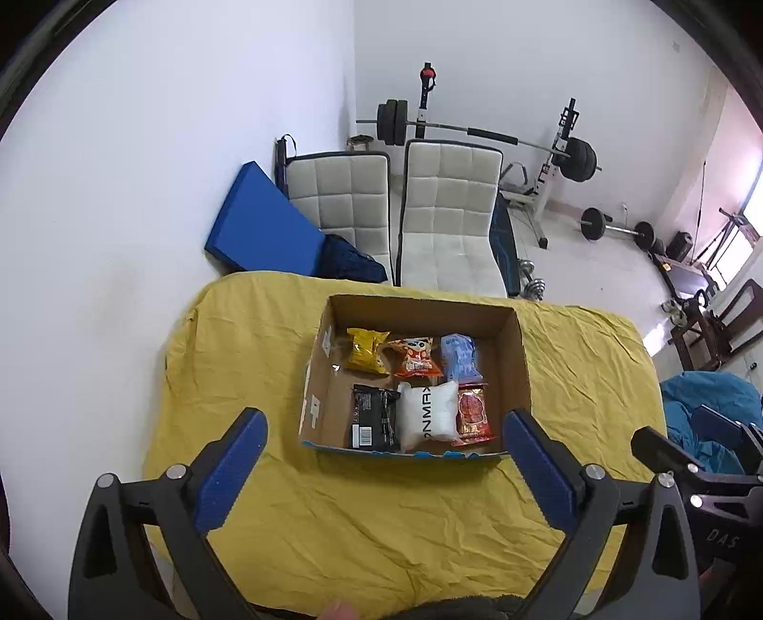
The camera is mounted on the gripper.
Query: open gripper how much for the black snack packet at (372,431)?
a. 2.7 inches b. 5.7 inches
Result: a
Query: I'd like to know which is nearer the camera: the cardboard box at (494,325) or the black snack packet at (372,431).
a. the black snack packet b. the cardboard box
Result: a
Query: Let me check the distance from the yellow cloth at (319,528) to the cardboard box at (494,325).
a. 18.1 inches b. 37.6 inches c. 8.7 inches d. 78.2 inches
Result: a
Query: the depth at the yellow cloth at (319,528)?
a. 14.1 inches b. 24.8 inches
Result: a
